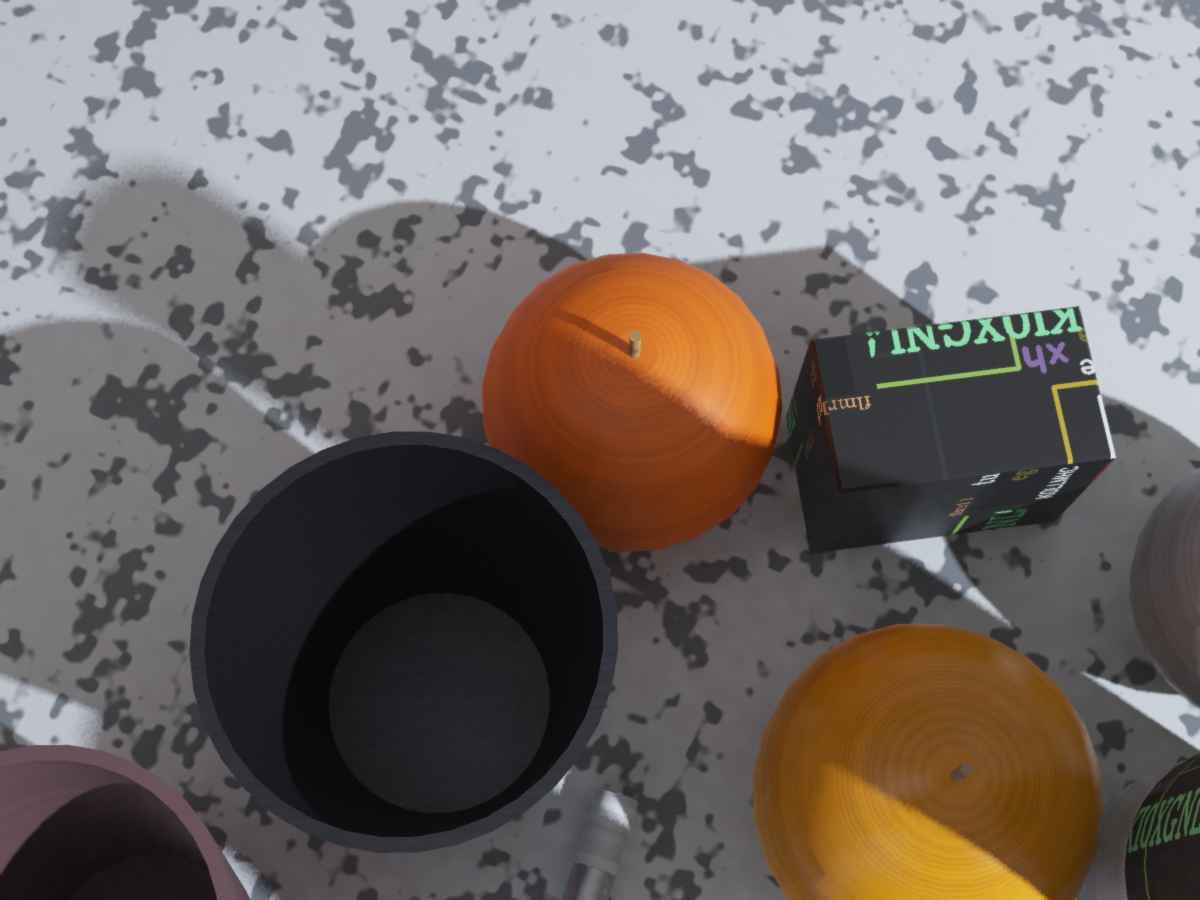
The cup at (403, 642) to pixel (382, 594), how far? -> 14 millimetres.
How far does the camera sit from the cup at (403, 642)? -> 423 millimetres.
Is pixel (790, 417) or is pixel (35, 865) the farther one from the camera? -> Pixel (790, 417).
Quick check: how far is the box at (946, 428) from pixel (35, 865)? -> 226 millimetres.
